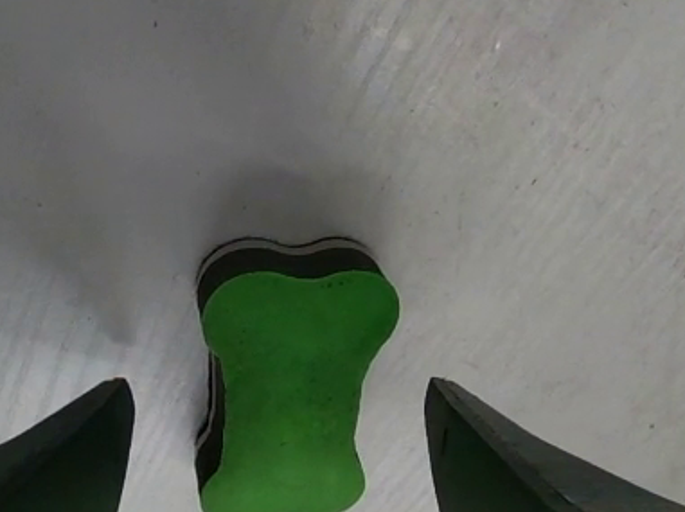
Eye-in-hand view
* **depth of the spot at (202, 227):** 142 millimetres
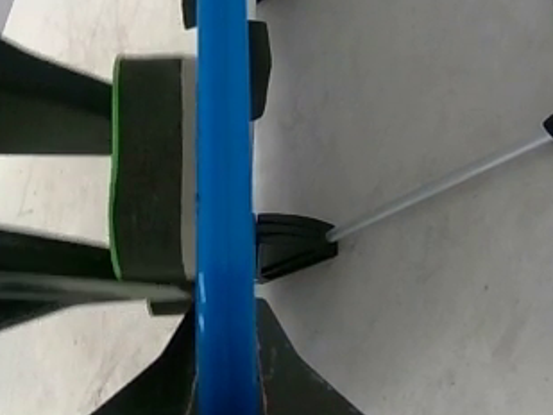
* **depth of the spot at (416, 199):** 251 millimetres
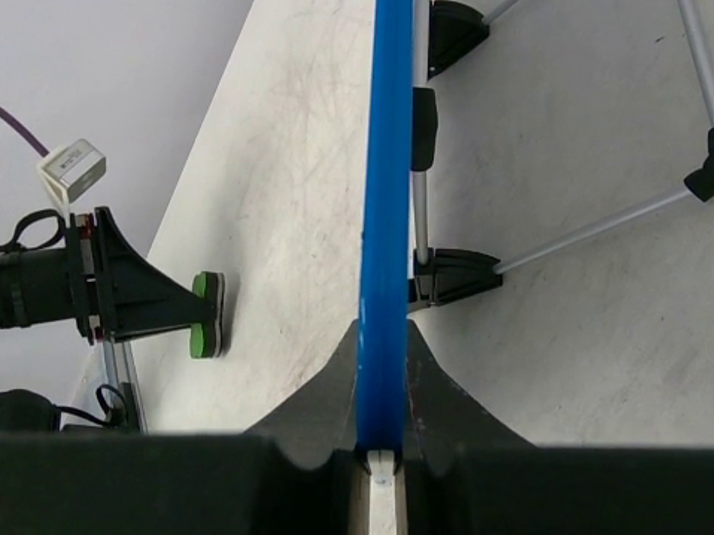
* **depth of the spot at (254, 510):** 35 millimetres
